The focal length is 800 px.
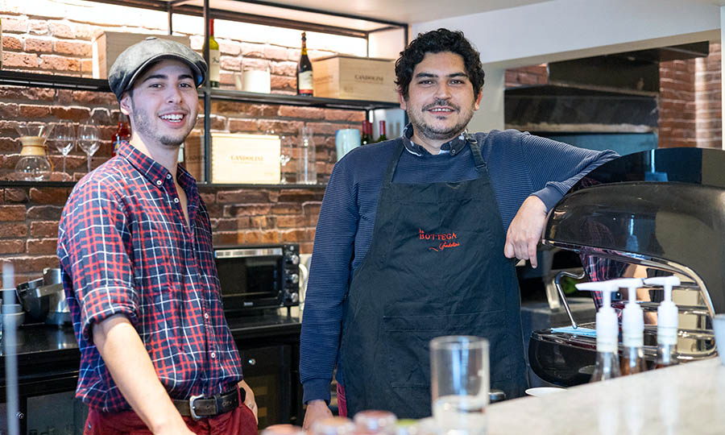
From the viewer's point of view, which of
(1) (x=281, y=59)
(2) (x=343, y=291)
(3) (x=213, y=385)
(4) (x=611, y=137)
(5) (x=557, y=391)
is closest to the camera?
(5) (x=557, y=391)

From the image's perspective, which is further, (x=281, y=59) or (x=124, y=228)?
(x=281, y=59)

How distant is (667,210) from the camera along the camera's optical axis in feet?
5.12

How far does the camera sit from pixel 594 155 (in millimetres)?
2137

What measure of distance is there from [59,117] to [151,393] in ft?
8.06

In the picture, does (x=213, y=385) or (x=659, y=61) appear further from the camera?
(x=659, y=61)

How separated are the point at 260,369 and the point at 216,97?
138cm

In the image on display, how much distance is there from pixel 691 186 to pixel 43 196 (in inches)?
115

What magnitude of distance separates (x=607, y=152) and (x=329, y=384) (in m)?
0.99

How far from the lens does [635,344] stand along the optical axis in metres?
1.28

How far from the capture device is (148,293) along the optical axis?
1722mm

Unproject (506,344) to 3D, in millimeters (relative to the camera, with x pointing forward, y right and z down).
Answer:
(2129, 381, 336)

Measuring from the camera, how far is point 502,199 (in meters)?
2.22

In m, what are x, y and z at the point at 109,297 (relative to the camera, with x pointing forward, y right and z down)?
(1.60, -0.50, 0.16)

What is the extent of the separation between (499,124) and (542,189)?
2.67m

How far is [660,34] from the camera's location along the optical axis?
12.1 ft

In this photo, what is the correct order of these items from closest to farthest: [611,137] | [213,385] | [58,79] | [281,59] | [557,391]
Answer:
[557,391] → [213,385] → [58,79] → [281,59] → [611,137]

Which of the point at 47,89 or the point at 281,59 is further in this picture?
the point at 281,59

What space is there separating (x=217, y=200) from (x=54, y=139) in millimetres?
922

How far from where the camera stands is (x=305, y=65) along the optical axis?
169 inches

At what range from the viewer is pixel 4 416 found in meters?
2.80

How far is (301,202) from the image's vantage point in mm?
4543

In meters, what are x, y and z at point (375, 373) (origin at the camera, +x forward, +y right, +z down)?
(2.12, 0.04, 0.41)
